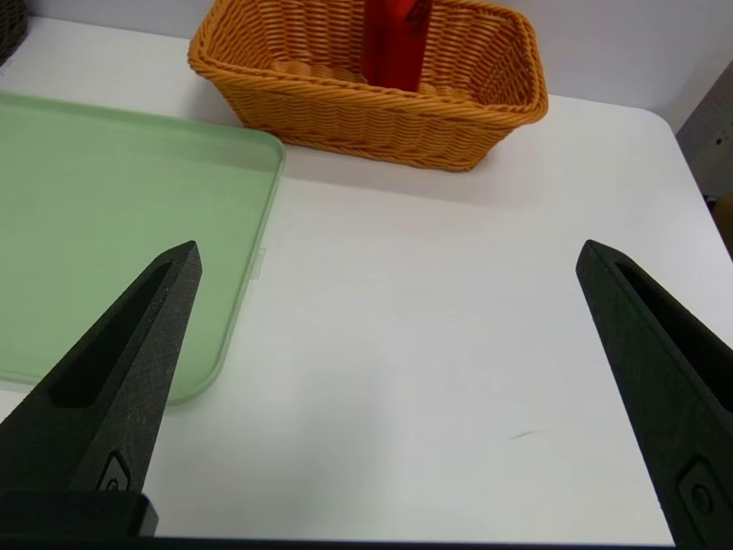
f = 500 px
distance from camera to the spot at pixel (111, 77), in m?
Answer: 0.497 metres
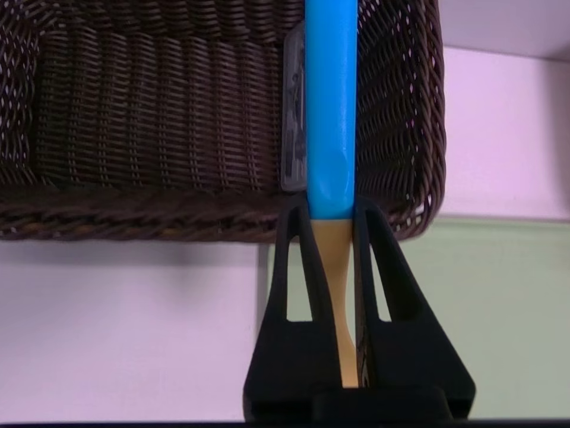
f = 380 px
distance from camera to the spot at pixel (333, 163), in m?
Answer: 0.102 metres
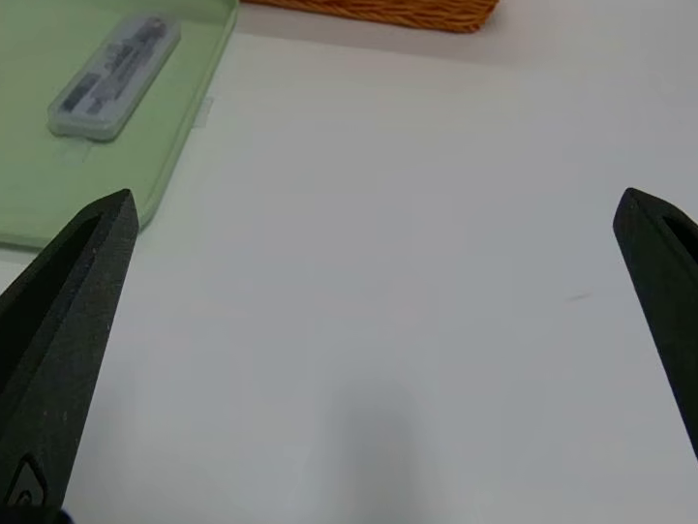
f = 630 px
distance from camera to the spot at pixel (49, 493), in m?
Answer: 0.080 metres
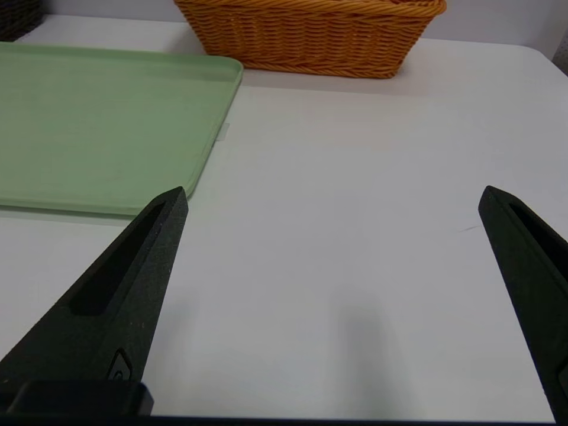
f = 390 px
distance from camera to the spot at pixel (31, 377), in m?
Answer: 0.059 metres
